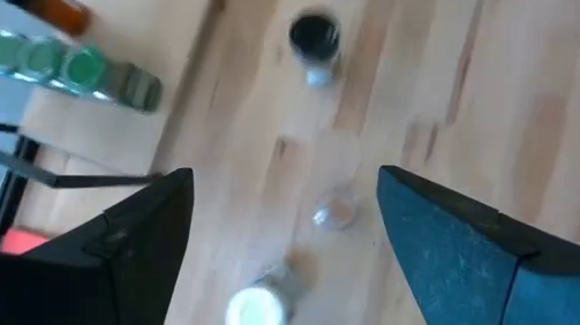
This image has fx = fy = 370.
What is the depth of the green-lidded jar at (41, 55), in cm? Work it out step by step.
Physical size ≈ 4.0 cm
Edge pixels: (34, 81), (47, 39)
Size in the image = √((47 − 34)² + (81 − 39)²) = 44 px
Depth = focal length × physical size ÷ size in the image = 370 × 4.0 ÷ 44 = 33.6 cm
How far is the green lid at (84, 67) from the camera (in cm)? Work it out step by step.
Physical size ≈ 4.2 cm
Edge pixels: (77, 92), (91, 47)
Size in the image = √((91 − 77)² + (92 − 47)²) = 47 px
Depth = focal length × physical size ÷ size in the image = 370 × 4.2 ÷ 47 = 33.1 cm
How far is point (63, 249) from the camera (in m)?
0.061
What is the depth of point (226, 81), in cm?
45.4
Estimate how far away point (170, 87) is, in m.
0.423
